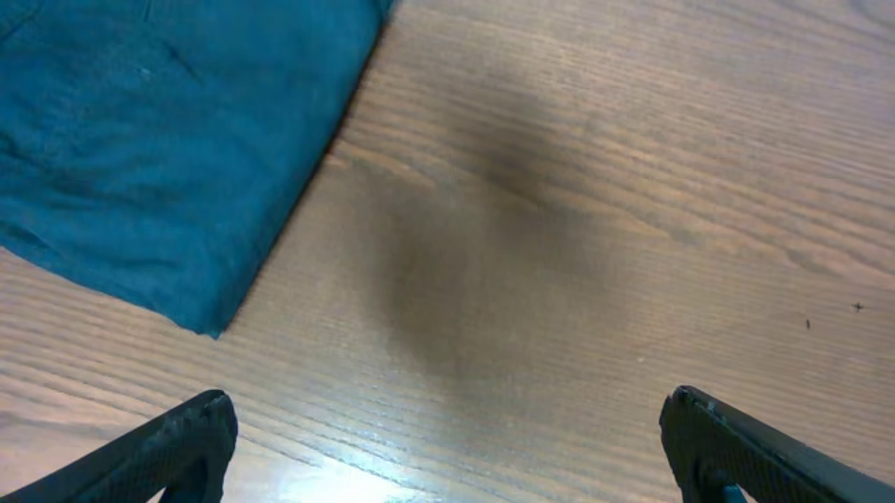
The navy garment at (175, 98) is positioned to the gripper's left.
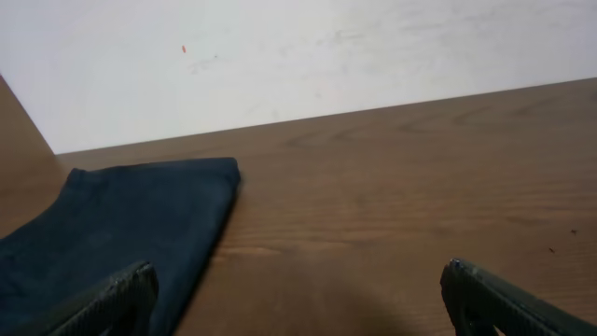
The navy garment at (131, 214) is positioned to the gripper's left.
